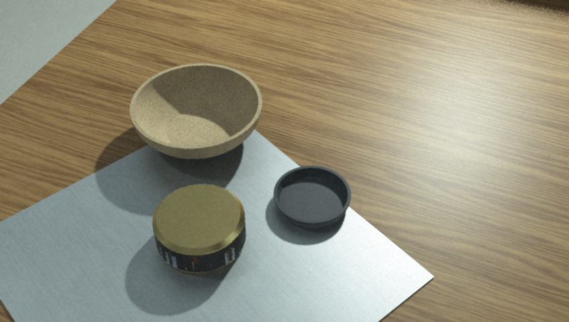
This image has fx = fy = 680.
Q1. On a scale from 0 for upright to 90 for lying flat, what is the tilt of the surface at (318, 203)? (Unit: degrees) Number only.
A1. 90

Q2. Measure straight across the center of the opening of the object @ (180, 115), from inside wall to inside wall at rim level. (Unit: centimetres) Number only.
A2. 13.2

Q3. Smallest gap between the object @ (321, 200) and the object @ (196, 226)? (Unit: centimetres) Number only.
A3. 3.5

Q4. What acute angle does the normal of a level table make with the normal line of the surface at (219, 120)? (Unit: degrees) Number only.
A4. 0

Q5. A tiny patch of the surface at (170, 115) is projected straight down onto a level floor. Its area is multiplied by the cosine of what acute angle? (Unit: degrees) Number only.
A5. 30

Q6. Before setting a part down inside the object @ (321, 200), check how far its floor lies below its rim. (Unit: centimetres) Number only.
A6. 1.0

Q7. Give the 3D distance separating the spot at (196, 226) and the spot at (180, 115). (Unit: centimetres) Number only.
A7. 19.3

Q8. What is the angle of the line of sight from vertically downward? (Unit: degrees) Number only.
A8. 45

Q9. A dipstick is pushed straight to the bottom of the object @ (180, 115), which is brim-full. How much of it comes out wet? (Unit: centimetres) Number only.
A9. 3.9

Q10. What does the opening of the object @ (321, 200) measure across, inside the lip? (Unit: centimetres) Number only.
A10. 7.0

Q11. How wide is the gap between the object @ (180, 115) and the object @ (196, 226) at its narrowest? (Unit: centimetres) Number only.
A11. 3.9

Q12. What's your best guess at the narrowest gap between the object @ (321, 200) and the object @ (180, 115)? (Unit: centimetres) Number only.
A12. 5.5

